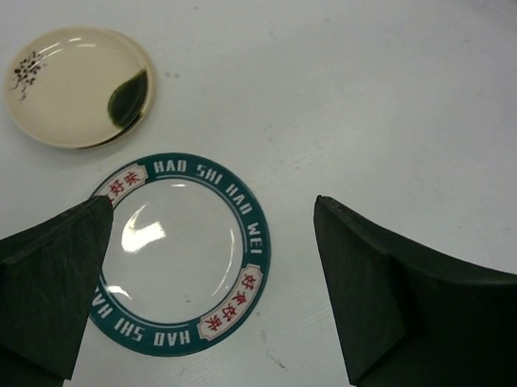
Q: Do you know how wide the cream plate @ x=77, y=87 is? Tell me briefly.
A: About 159 millimeters.
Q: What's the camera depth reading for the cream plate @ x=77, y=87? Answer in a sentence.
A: It's about 414 millimeters away.
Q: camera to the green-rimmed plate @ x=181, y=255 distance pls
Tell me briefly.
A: 393 millimeters, roughly.
